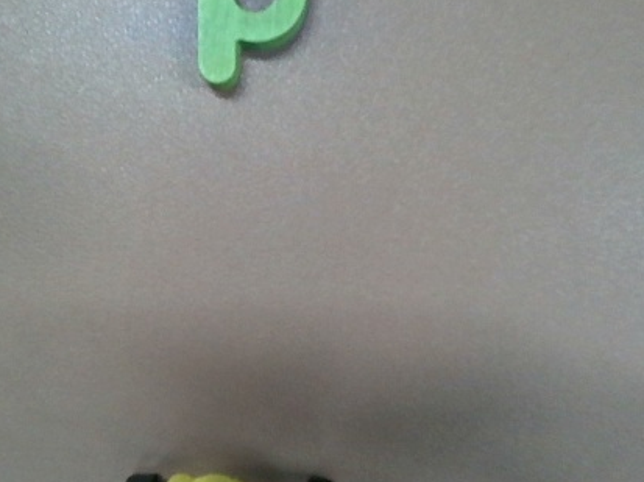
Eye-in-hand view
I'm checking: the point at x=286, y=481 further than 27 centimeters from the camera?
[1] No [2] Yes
1
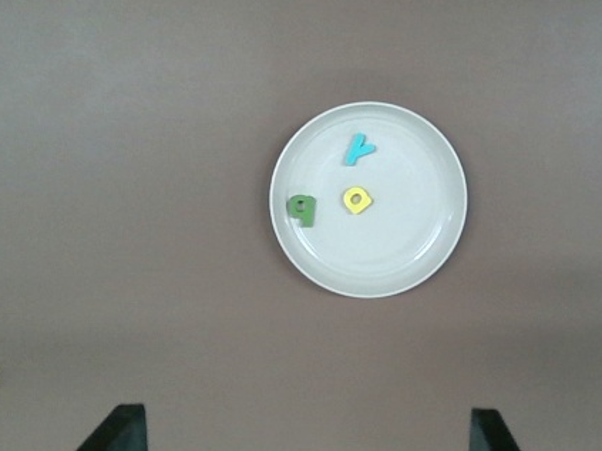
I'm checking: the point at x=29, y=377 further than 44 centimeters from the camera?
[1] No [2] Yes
2
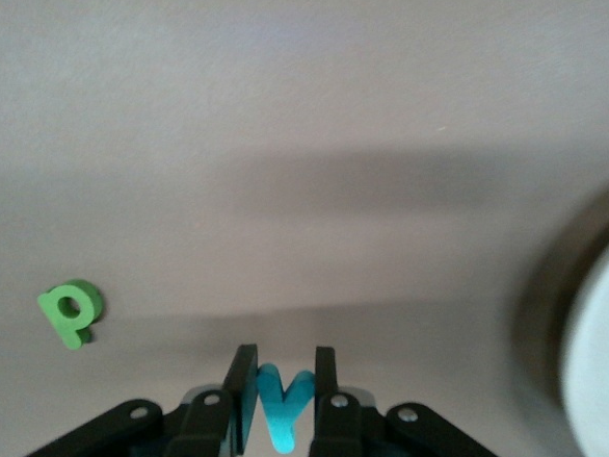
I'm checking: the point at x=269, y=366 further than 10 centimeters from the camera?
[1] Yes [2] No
1
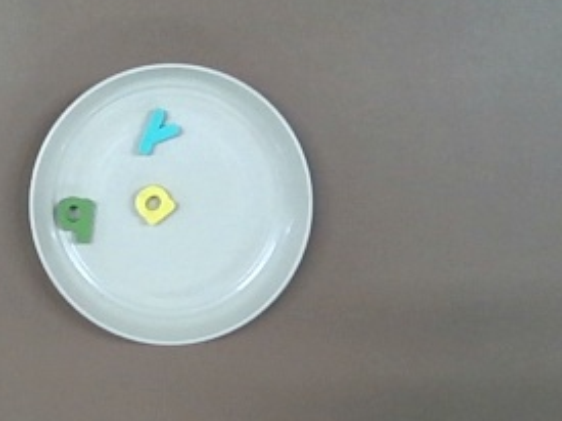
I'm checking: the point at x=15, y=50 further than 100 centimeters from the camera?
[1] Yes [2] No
2
